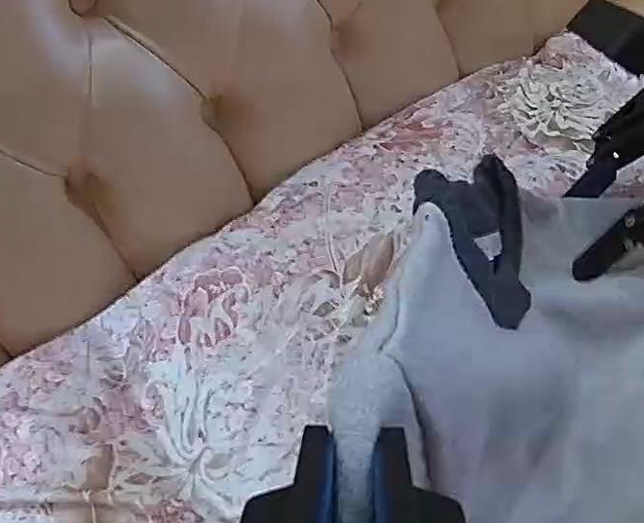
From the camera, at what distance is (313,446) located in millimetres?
110

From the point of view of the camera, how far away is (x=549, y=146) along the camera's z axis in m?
0.464

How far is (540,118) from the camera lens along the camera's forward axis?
1.629 feet

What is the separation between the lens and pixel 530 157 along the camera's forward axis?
1.501 feet
